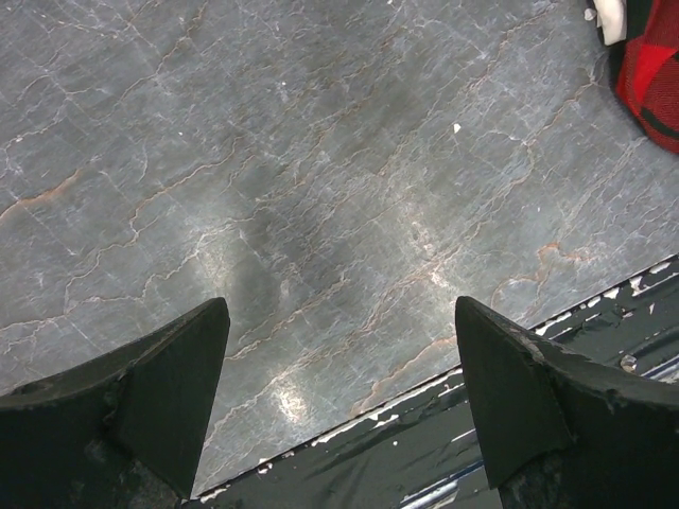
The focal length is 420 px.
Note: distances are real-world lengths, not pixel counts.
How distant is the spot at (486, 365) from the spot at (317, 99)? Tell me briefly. roughly 15.8 centimetres
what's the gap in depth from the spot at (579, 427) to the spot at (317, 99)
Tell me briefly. 14.4 centimetres farther.
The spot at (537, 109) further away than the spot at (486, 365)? Yep
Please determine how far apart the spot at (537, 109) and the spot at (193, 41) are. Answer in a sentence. That's roughly 18.5 centimetres.
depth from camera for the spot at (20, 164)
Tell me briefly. About 20.1 centimetres.
